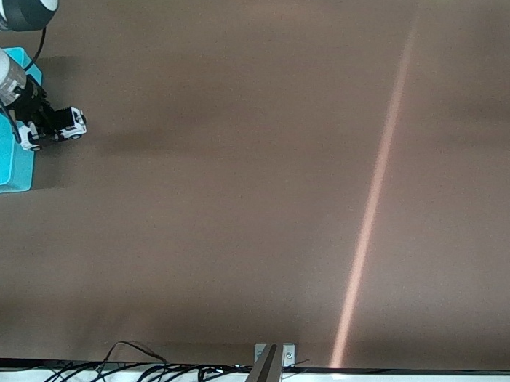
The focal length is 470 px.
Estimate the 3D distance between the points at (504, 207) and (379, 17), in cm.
54.5
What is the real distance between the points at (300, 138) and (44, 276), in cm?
63.0
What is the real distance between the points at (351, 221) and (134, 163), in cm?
50.7
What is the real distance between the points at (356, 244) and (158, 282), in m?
0.43
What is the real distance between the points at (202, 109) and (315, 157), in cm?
29.3
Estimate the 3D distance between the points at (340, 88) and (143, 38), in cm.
50.5
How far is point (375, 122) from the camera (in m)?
1.12
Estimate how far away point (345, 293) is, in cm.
100.0
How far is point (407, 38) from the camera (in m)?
1.19
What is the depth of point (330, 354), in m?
0.96
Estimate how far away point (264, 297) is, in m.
0.99
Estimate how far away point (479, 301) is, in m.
0.99
